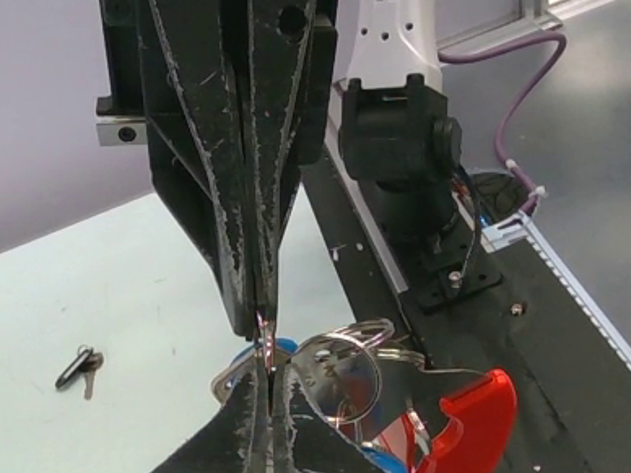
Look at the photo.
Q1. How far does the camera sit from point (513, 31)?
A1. approximately 80.8 cm

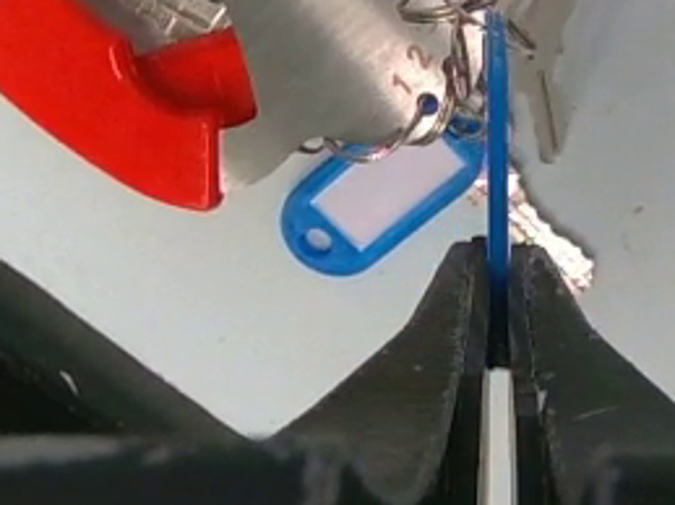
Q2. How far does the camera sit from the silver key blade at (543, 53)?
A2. approximately 18.0 cm

